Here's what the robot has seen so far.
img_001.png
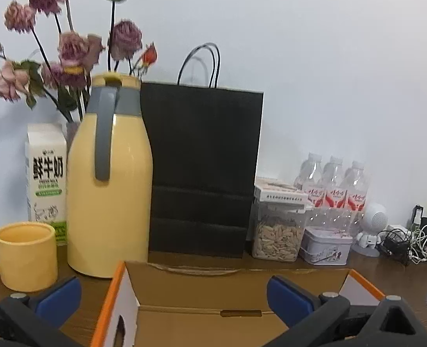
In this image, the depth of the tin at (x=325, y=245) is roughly 56.8 cm.
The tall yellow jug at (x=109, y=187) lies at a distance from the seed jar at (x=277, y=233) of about 33.7 cm.
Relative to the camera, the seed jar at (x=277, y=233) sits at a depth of 56.1 cm.
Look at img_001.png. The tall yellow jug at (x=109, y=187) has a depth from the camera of 39.0 cm.
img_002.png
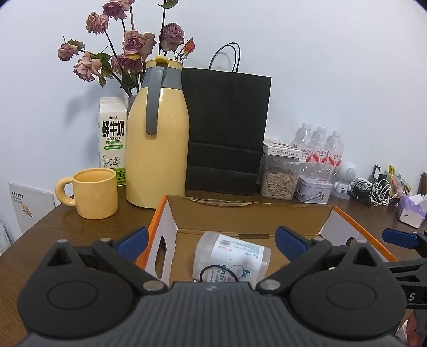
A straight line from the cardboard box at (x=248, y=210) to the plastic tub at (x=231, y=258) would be 14.0 cm long.
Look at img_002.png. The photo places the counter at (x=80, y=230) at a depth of 29.0 cm.
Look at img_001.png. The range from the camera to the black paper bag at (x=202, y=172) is 55.1 cm.
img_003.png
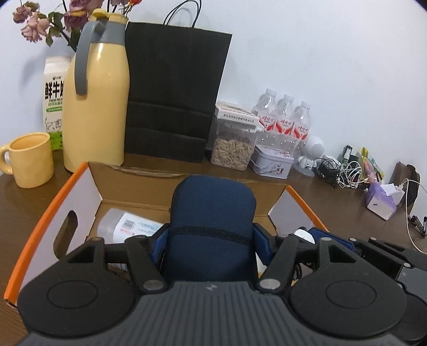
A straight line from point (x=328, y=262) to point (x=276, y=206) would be 27.9 cm long.
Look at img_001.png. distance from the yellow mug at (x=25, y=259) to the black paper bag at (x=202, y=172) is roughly 34.4 cm
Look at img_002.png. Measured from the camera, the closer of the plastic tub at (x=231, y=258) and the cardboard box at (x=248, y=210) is the plastic tub.
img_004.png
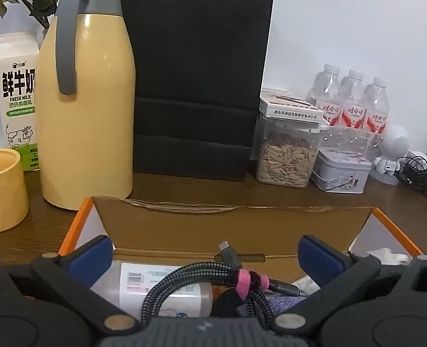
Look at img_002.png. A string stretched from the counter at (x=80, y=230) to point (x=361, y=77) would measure 97.6 cm.
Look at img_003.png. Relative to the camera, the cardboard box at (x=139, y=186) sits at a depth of 28.0 cm.
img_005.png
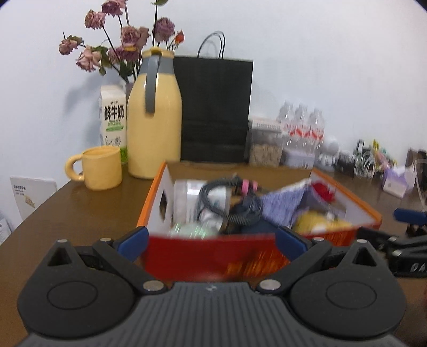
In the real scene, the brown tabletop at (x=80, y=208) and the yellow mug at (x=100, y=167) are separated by 10.0 cm, point to point.
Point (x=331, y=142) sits 65.0 cm from the camera.
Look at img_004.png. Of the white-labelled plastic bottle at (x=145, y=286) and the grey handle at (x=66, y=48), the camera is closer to the white-labelled plastic bottle.
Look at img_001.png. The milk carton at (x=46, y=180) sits 46.4 cm from the camera.
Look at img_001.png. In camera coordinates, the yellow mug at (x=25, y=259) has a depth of 31.8 cm.
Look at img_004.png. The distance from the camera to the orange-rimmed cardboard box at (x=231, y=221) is 29.8 cm.
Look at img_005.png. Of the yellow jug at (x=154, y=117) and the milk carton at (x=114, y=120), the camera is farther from the milk carton.
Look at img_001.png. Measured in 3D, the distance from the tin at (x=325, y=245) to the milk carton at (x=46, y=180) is 56.3 cm.
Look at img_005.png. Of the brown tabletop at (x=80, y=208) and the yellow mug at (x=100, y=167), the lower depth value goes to the brown tabletop.
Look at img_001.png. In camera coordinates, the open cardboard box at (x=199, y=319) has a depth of 34.1 cm.
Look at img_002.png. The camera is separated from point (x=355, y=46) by 49.2 cm.
